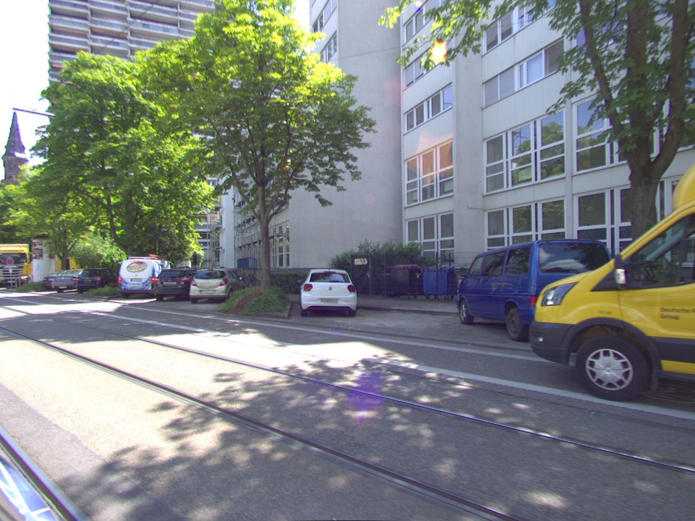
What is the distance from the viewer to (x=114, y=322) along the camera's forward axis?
42.5 feet

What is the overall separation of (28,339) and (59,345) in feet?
4.83

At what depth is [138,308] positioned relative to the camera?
59.3ft

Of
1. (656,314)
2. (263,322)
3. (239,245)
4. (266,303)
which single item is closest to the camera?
(656,314)

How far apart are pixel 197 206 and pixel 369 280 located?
1605cm

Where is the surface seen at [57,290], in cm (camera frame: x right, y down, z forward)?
(-1836, 185, 2753)

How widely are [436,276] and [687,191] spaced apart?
12.9 metres

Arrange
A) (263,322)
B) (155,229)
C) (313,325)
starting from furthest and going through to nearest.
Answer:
(155,229) → (263,322) → (313,325)

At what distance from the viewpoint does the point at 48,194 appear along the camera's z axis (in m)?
25.9

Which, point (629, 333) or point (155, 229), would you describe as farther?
point (155, 229)

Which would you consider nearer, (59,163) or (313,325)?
(313,325)

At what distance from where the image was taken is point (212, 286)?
18.0 m

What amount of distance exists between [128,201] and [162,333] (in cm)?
1798

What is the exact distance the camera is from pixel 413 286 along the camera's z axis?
58.7ft

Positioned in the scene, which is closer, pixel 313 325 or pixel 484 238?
pixel 313 325

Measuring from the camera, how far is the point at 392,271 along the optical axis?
1845cm

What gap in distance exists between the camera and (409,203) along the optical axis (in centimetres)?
2755

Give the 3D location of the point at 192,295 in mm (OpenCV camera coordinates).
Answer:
(-6377, 1398, 17890)

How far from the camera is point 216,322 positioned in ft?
41.6

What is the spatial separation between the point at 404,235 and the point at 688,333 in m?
23.3

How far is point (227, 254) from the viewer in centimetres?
4285

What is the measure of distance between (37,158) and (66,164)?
298cm

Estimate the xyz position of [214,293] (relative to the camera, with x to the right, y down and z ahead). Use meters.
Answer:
(-5.50, 1.32, 17.93)
